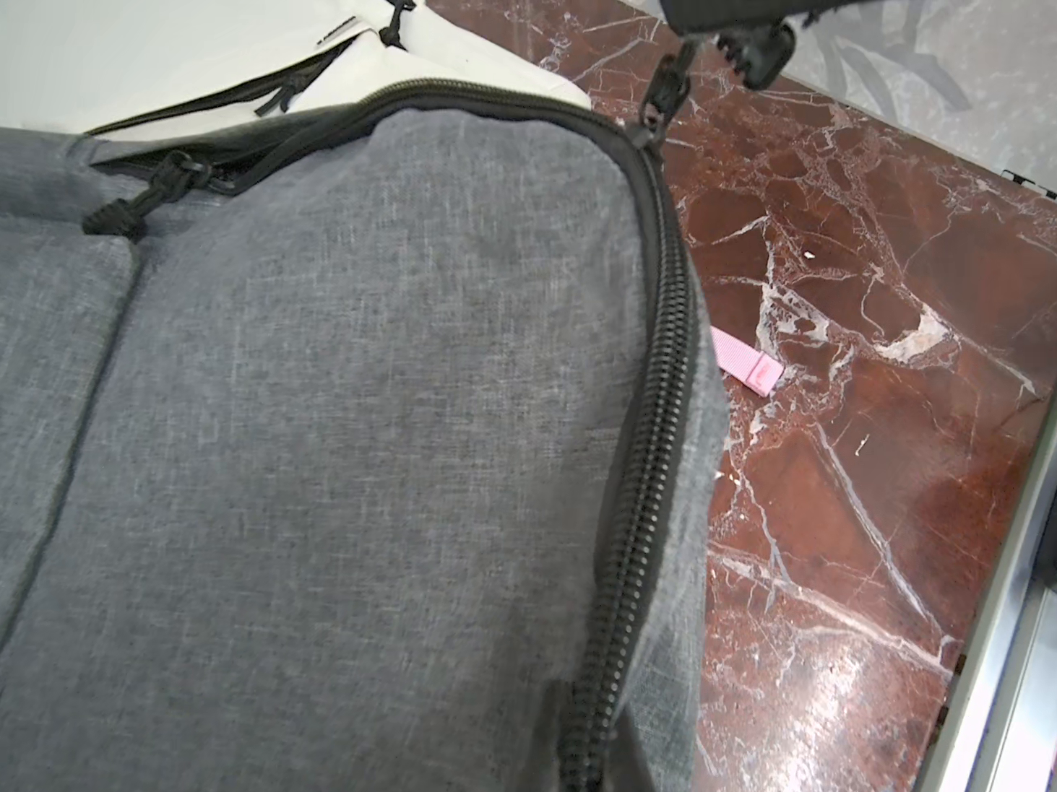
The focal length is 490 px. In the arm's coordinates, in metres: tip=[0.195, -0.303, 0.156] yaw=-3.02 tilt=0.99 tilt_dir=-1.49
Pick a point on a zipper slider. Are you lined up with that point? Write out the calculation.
Zipper slider: pixel (183, 172)
Where the gripper would land if lowered straight down: (582, 705)
Gap right in the picture ≈ -0.151 m
Gap up in the picture ≈ 0.169 m
Picture right, in the arm's axes = (cos(yaw), sin(yaw)) = (cos(-3.02), sin(-3.02)) = (-0.993, -0.121)
Picture up, in the arm's axes = (-sin(yaw), cos(yaw)) = (0.121, -0.993)
Move = gap right * picture right + gap up * picture up = -0.151 * (-0.993, -0.121) + 0.169 * (0.121, -0.993) = (0.170, -0.150) m
Goal = tip + move = (0.195, -0.303) + (0.170, -0.150) = (0.365, -0.453) m
Distance to move = sqrt(0.170^2 + (-0.150)^2) = 0.227 m
Lined up (within 0.02 m)? 0.227 >= 0.02, so no
